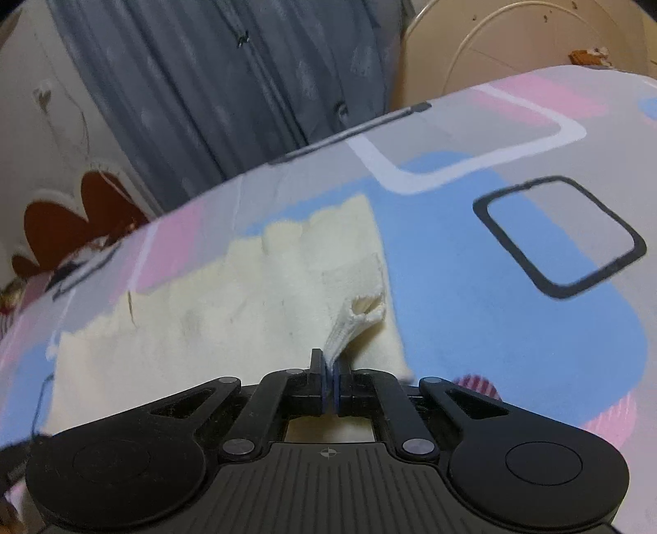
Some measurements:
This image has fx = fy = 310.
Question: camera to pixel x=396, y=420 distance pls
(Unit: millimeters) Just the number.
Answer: 68

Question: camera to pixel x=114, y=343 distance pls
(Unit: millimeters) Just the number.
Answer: 262

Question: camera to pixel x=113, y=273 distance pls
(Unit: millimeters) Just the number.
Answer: 398

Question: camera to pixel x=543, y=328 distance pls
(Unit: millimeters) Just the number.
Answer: 130

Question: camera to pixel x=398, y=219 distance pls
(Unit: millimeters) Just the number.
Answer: 230

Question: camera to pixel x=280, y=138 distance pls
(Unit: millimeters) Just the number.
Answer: 1154

